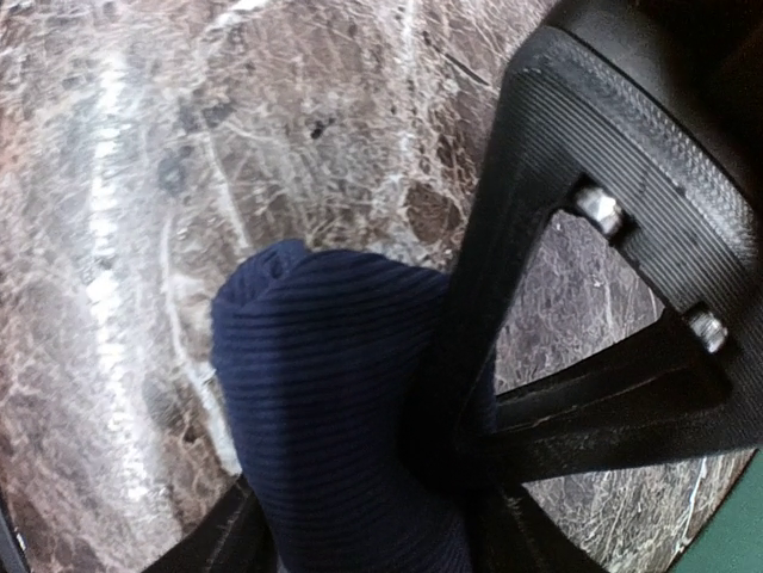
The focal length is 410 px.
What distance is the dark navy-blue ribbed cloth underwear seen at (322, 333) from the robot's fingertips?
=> The fingertips are 4.8 centimetres from the dark navy-blue ribbed cloth underwear seen at (322, 333).
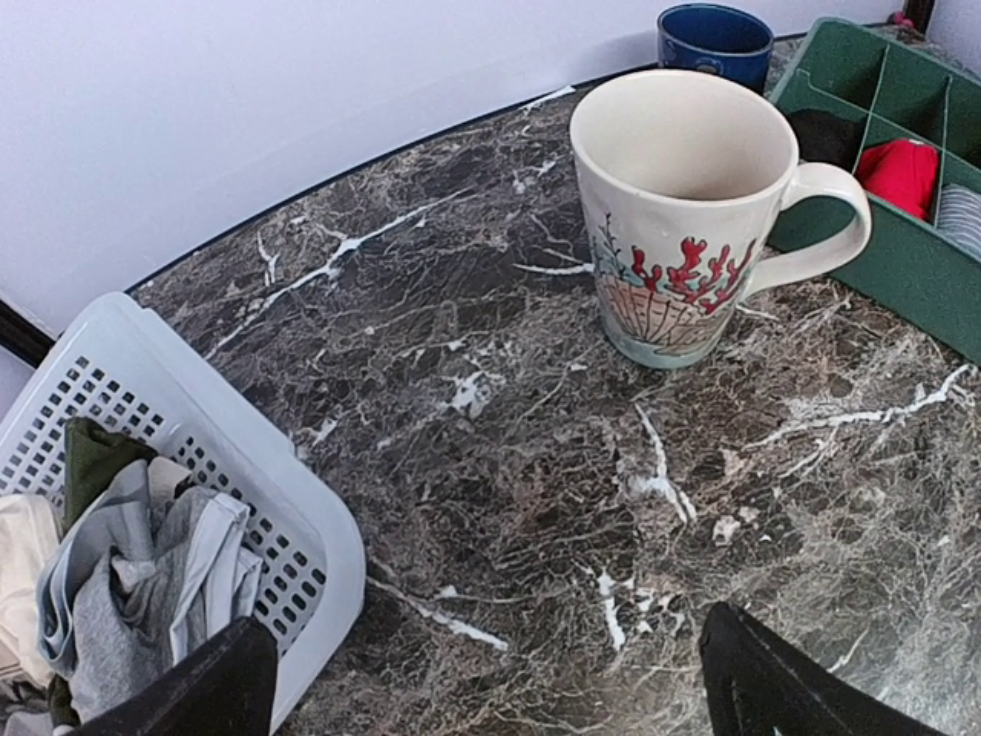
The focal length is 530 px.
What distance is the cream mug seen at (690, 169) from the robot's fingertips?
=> The fingertips are 22.8 centimetres from the cream mug seen at (690, 169).
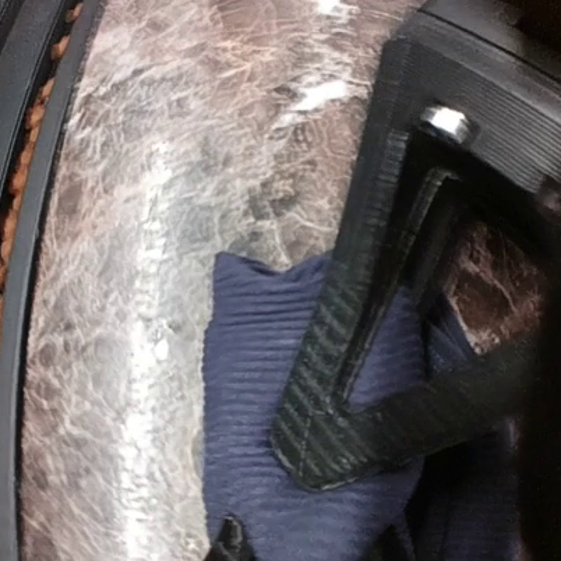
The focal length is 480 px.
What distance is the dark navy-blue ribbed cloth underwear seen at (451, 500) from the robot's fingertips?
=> The fingertips are 3.7 centimetres from the dark navy-blue ribbed cloth underwear seen at (451, 500).
